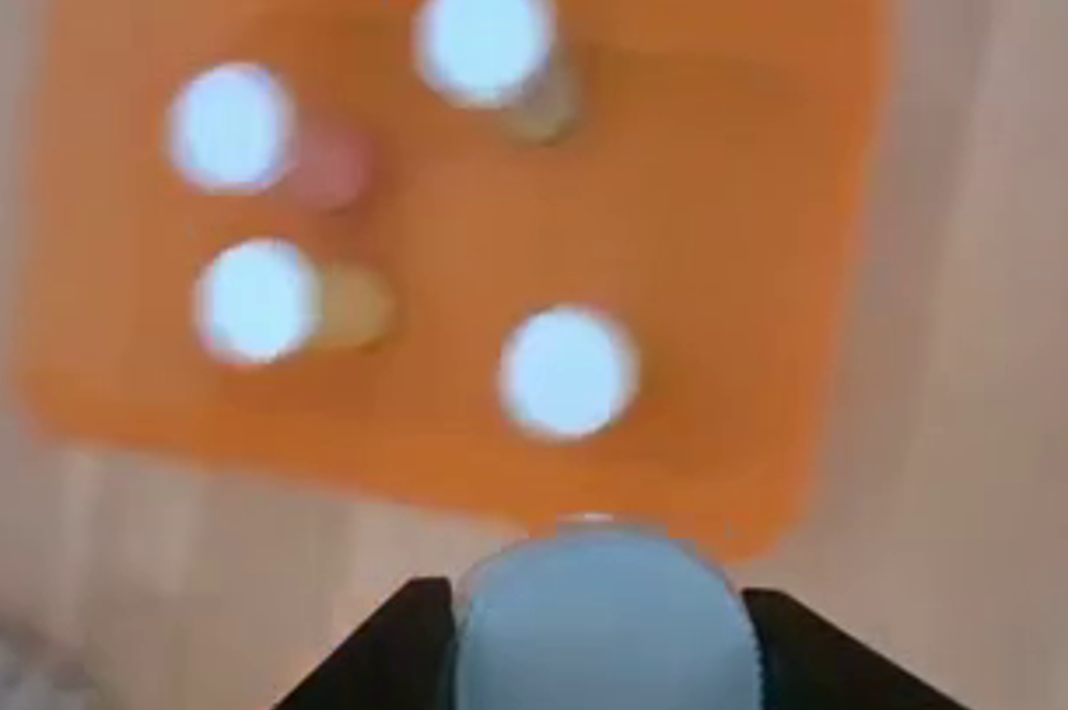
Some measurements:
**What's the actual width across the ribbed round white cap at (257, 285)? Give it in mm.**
The physical width of the ribbed round white cap at (257, 285) comes out to 27 mm.

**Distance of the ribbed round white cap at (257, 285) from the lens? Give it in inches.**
The camera sees the ribbed round white cap at (257, 285) at a depth of 9.9 in.

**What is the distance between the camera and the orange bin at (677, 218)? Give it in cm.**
The range from the camera to the orange bin at (677, 218) is 29.2 cm.

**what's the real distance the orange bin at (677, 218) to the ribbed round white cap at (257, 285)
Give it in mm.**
Between the orange bin at (677, 218) and the ribbed round white cap at (257, 285), the distance is 109 mm.

